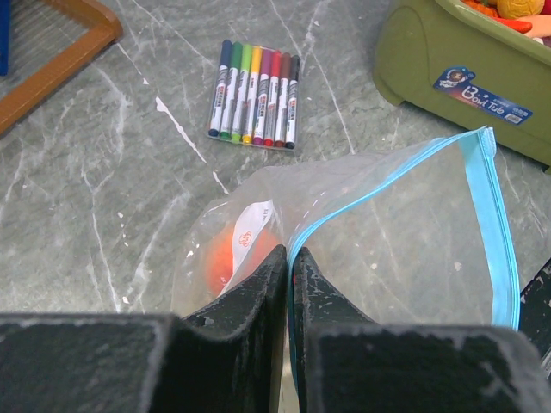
* **distance camera to the spot at column 354, row 286:** 15.1 inches
* **the spot at column 280, row 109 depth from viewpoint:** 17.4 inches
* **3D dist the spot at column 354, row 286 to the spot at column 541, row 188:** 12.9 inches
* **the spot at column 541, row 188 distance from viewpoint:** 19.2 inches
* **depth to the spot at column 313, row 34:** 20.5 inches
* **3D distance between the spot at column 143, row 232 and the spot at column 313, row 34:** 14.1 inches
